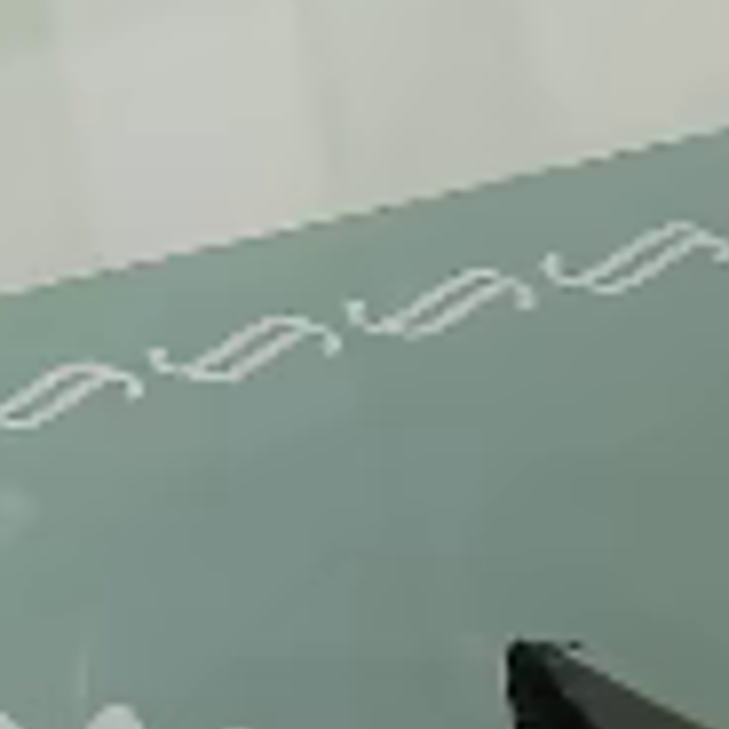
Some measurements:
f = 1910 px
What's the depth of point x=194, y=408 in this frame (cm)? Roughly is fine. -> It's about 33 centimeters away.
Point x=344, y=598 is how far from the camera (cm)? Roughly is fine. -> That's 34 centimeters.
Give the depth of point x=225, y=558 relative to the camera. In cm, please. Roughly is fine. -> Close to 33 centimeters.
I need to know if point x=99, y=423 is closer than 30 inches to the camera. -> Yes
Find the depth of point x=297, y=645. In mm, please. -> Depth: 336 millimeters.
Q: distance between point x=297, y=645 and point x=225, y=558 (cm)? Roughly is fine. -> About 2 centimeters, straight-line.
